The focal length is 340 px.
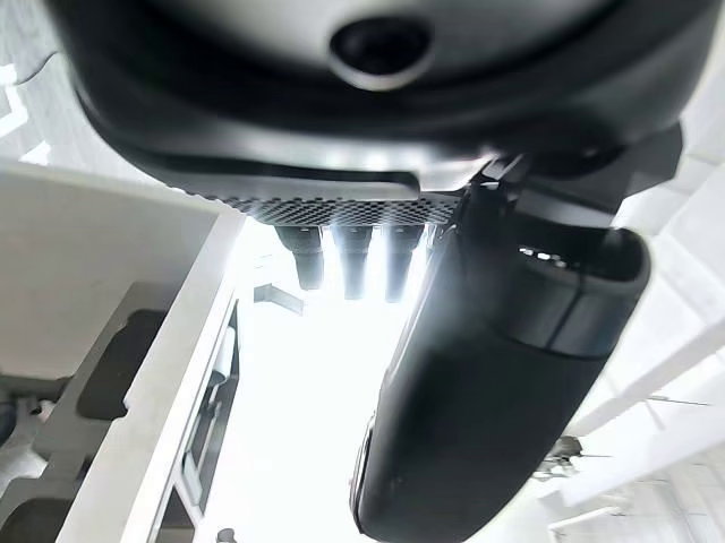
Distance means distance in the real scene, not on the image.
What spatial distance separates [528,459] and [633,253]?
0.043 meters

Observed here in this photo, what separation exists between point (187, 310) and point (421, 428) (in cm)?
54.5

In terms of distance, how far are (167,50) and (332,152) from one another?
28 mm

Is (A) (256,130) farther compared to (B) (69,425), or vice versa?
(B) (69,425)

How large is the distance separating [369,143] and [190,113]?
2.9 centimetres

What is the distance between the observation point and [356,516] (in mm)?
89

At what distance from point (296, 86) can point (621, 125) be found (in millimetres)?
50

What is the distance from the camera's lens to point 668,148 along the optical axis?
0.172ft

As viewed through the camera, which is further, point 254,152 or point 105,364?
point 105,364

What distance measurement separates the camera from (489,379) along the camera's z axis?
6.2cm

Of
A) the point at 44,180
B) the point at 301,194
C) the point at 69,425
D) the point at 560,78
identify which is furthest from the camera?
the point at 44,180

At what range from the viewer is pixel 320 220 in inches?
4.00

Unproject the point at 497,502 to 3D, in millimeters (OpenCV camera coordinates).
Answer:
(25, 45, 71)

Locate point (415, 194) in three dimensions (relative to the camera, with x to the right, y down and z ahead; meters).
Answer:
(0.008, -0.019, 0.072)

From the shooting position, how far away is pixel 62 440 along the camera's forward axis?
44.9 cm

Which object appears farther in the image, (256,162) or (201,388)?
(201,388)

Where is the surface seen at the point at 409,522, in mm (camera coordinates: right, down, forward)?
(7, 54, 78)

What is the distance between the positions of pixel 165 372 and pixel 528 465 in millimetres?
494

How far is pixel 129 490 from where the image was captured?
1.143ft

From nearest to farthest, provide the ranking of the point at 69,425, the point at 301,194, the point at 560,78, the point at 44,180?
1. the point at 560,78
2. the point at 301,194
3. the point at 69,425
4. the point at 44,180

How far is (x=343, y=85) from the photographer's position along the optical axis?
0.053m

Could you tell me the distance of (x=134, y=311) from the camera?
59.7cm

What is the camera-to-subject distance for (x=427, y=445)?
0.235 feet
